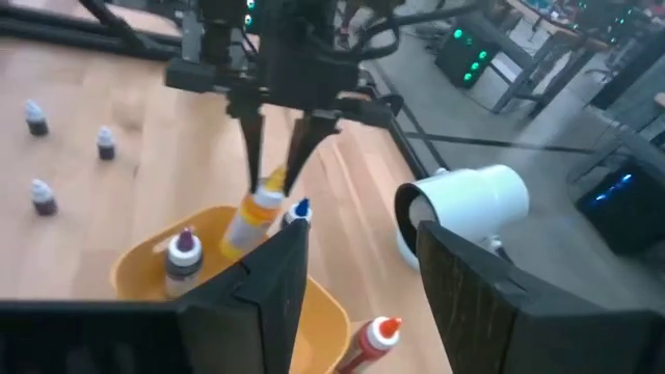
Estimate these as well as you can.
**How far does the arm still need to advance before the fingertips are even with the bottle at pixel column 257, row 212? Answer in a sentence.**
Along the tool axis, the bottle at pixel column 257, row 212 sits beyond the tool tip by 0.180 m.

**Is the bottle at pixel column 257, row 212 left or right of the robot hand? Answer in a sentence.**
To center on the bottle at pixel column 257, row 212, the arm must translate left.

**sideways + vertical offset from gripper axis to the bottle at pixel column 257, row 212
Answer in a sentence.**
The sideways and vertical offset from the gripper's axis to the bottle at pixel column 257, row 212 is 0.077 m to the left and 0.073 m down.

